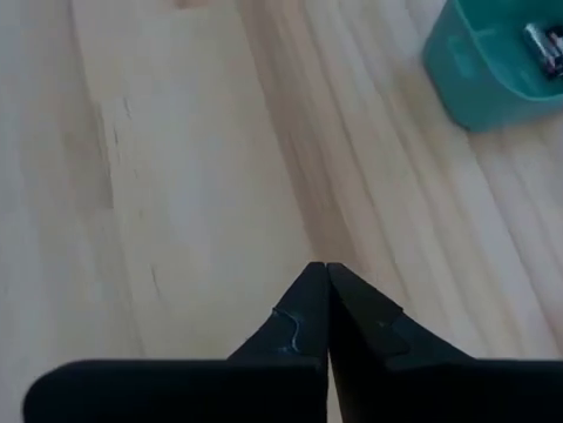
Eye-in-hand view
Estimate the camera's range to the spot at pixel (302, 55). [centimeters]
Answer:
28.2 centimeters.
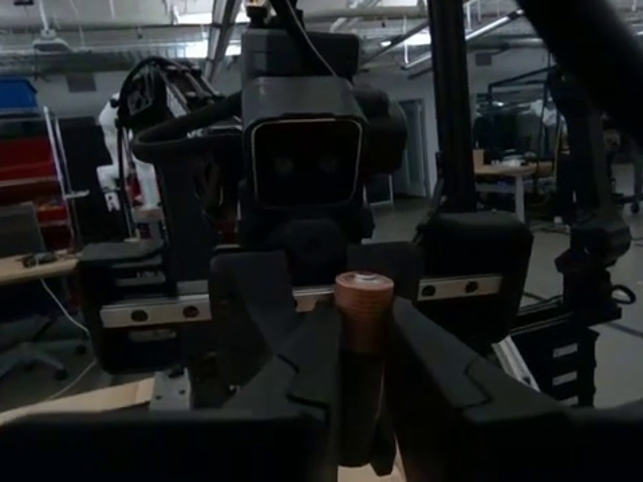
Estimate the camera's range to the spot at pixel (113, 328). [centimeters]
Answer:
17.1 centimeters.
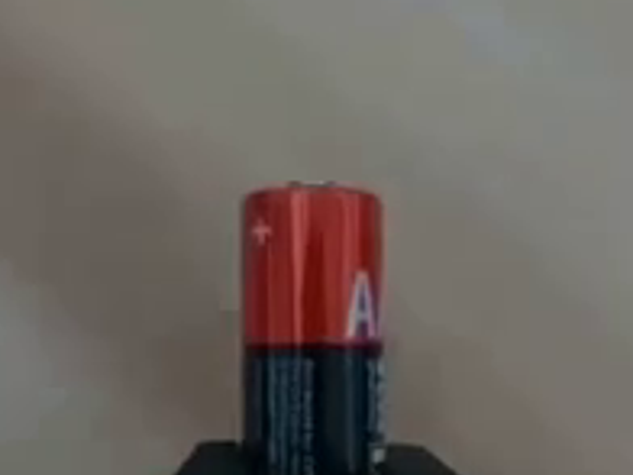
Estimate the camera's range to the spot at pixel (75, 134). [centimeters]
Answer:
15.4 centimeters.
